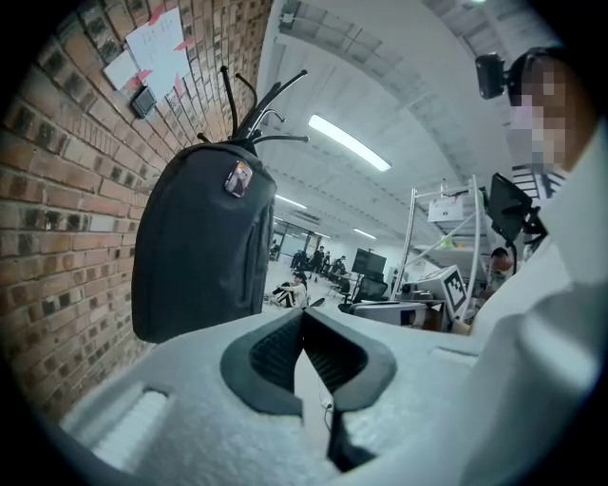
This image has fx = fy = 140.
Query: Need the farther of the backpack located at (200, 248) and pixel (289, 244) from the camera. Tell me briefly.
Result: I'd go with pixel (289, 244).
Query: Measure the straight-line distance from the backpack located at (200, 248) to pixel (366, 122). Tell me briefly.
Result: I get 2.21 meters.
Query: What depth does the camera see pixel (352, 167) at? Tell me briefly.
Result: Close to 2.53 meters.
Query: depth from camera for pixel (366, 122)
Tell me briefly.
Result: Approximately 1.46 meters.
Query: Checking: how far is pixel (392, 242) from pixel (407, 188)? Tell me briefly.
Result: Roughly 2.41 meters.
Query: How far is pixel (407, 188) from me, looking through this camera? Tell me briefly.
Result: Estimated at 2.42 meters.
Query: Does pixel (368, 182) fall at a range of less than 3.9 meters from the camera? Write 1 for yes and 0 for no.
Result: 1
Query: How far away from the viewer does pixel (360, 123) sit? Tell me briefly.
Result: Pixel (360, 123) sits about 1.51 meters away.
